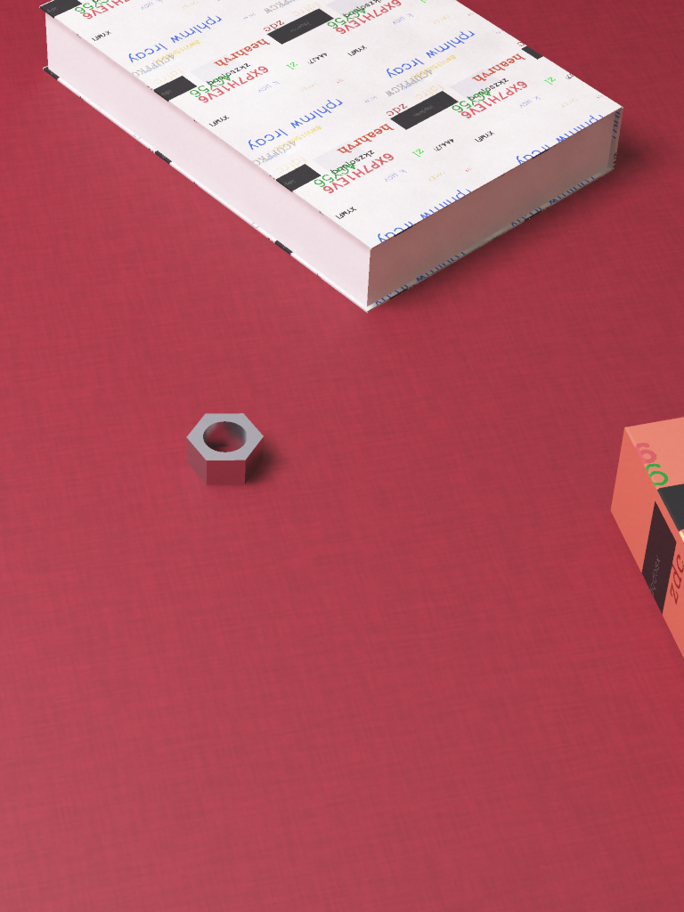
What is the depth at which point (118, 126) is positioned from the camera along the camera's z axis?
110.3cm

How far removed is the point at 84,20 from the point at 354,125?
0.139 m

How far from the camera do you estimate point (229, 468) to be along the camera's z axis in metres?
0.940

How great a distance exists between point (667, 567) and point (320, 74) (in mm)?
306

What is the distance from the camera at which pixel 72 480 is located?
0.945 metres

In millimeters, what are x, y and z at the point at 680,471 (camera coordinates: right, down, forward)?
(123, 6, 896)

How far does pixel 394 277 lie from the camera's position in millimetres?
1024

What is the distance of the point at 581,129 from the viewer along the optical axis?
3.469 feet

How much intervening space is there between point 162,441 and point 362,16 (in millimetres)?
256

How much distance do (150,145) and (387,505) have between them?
240 millimetres

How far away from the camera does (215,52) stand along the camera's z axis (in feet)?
3.564

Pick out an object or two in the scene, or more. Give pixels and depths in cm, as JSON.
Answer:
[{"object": "book", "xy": [343, 122], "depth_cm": 105.4}]

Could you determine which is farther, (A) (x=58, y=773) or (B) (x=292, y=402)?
(B) (x=292, y=402)

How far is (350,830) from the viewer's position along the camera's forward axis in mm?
833

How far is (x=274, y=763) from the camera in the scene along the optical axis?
2.794 feet

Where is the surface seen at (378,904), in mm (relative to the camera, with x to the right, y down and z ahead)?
(12, 148, 812)

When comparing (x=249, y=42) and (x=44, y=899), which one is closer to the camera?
(x=44, y=899)

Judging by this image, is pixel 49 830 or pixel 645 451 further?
pixel 645 451
